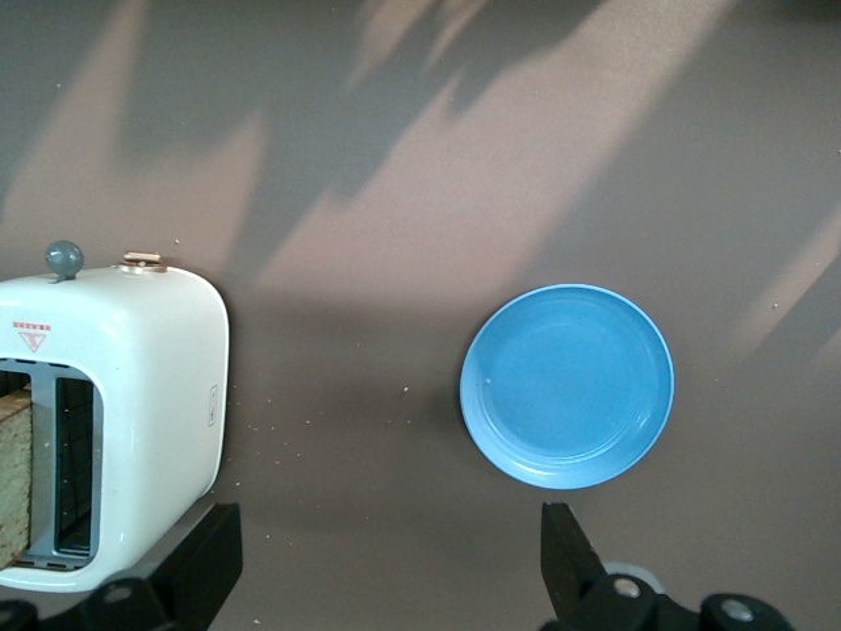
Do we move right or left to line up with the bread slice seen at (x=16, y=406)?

left

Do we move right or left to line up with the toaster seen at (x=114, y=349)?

left

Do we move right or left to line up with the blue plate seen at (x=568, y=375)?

right

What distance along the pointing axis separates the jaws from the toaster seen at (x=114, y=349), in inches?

about 6.6 in

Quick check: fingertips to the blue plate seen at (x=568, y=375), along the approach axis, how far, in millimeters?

about 328 mm

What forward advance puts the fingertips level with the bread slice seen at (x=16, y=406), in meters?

about 0.166 m

